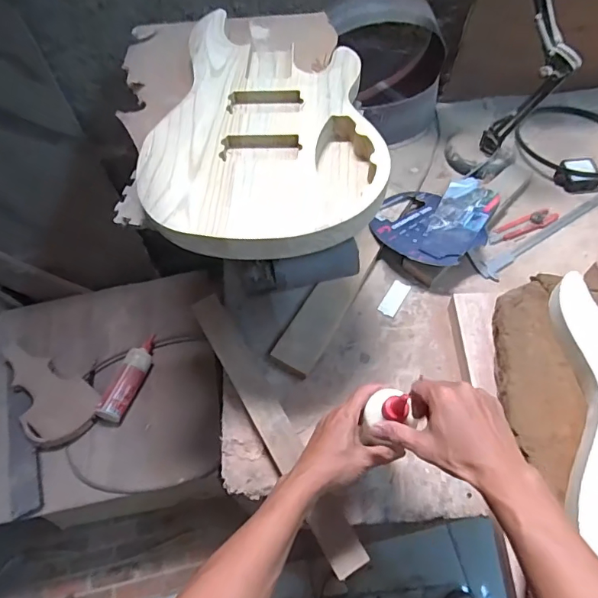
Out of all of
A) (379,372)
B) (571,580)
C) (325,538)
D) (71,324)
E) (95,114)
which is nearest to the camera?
(571,580)

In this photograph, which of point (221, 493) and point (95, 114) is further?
point (221, 493)

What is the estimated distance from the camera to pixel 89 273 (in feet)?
4.491

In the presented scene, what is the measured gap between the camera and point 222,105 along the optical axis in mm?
655

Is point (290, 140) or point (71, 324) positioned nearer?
point (290, 140)

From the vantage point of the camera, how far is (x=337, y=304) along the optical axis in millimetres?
812

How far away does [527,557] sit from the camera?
1.231 feet

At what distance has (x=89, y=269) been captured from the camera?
1.357 meters

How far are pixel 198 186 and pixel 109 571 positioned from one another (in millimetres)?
1191

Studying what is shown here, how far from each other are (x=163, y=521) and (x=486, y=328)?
3.565 feet

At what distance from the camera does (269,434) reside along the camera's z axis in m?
0.692

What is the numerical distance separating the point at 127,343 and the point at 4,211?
1.554 feet

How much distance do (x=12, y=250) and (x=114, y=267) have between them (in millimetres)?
267

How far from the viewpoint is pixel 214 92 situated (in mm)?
665

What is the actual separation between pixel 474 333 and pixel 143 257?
99.9 cm

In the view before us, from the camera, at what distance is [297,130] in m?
0.623

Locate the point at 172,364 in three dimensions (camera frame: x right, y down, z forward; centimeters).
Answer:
(-32.6, 16.9, 118.3)

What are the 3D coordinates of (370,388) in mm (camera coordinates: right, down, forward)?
(89, 112, 579)

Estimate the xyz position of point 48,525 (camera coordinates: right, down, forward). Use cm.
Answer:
(-68.2, 61.5, 125.0)

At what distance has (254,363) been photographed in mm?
782

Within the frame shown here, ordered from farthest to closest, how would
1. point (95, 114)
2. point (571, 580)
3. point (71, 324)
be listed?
point (71, 324) > point (95, 114) > point (571, 580)

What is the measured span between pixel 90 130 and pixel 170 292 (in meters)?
0.463
